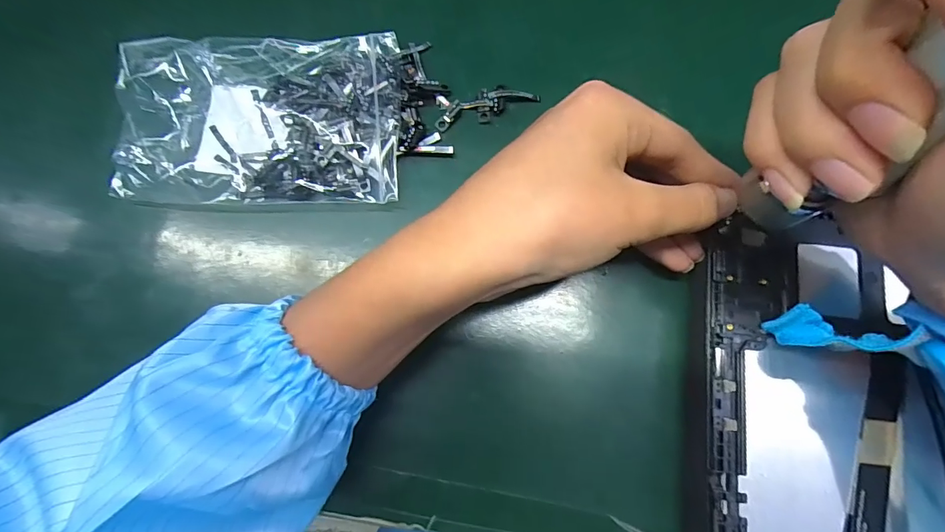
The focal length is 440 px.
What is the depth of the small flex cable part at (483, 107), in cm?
23.0
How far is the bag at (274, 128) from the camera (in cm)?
21.6
